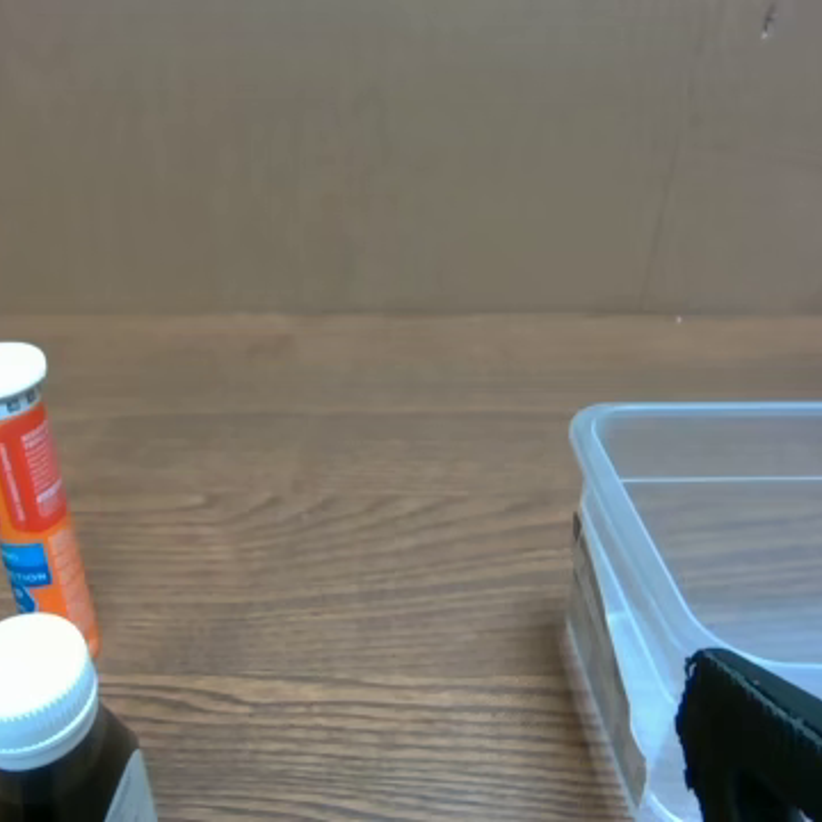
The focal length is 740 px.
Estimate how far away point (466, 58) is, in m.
0.52
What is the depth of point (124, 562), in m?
0.36
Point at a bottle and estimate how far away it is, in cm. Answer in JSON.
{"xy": [65, 775], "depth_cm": 16.7}
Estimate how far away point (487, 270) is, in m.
0.60
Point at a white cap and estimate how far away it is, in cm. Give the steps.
Location: (35, 692)
Endpoints: (34, 613), (34, 768)
Apparent size = 768 - 613 = 155 px
True size ≈ 3.4 cm
Depth = focal length · true size / apparent size = 740 · 3.4 / 155 = 16.2 cm
